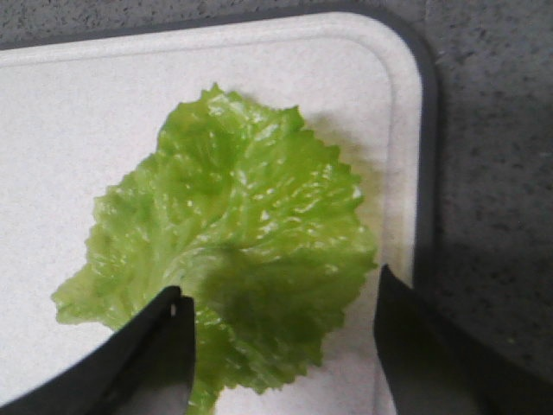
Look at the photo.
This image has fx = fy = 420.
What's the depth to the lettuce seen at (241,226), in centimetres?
14.1 centimetres
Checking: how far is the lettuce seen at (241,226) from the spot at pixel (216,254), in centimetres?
1.2 centimetres
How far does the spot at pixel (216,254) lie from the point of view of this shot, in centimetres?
13.9 centimetres
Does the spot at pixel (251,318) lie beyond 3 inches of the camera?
Yes
